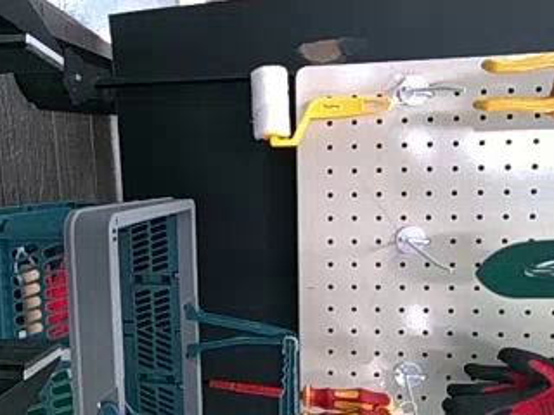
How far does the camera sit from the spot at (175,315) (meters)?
about 0.415 m
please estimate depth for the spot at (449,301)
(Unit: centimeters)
about 47.9 cm
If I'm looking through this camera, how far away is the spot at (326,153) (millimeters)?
about 465 mm
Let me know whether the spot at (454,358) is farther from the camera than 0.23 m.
yes
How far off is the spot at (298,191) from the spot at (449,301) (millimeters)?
about 229 mm
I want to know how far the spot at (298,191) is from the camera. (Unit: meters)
about 0.474 m
